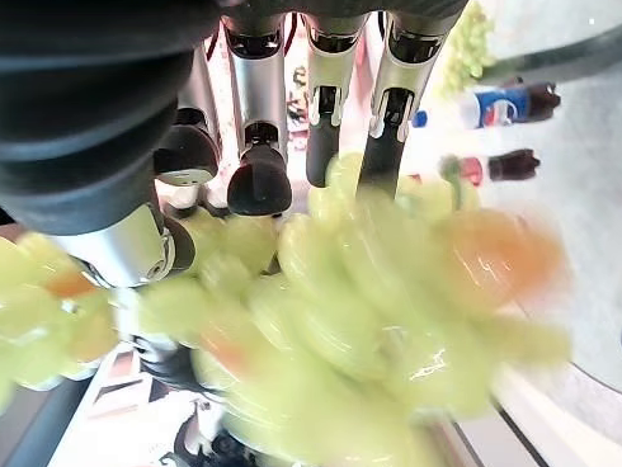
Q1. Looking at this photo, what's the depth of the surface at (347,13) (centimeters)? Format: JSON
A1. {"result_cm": 9.5}

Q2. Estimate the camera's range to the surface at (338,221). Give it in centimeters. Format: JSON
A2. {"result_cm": 12.5}

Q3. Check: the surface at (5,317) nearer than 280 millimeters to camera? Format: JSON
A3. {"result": true}

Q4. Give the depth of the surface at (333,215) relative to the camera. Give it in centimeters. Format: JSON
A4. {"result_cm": 12.7}

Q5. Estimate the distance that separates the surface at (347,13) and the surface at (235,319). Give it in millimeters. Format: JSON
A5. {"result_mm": 99}

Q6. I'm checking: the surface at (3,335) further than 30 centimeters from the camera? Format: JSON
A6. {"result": false}

